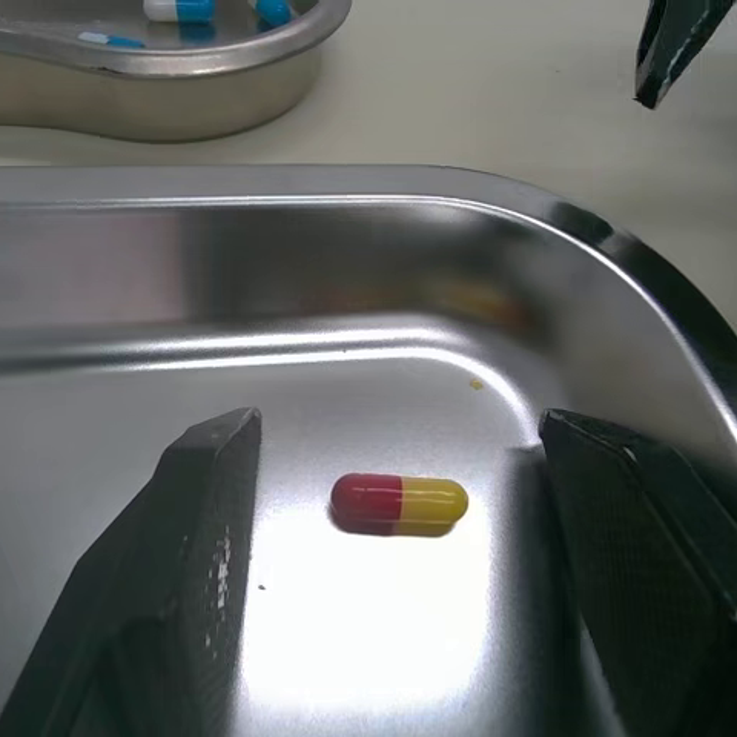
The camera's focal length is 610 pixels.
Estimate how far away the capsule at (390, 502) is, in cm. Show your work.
Real size ≈ 2.2 cm
Opposite edges: (331, 497), (466, 509)
Size in pixels = √((466 − 331)² + (509 − 497)²) = 136 px
Distance from the camera = focal length × real size ÷ size in pixels = 610 × 2.2 ÷ 136 = 9.9 cm
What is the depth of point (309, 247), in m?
0.108
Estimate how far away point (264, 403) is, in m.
0.112
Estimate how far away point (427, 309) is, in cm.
11.9
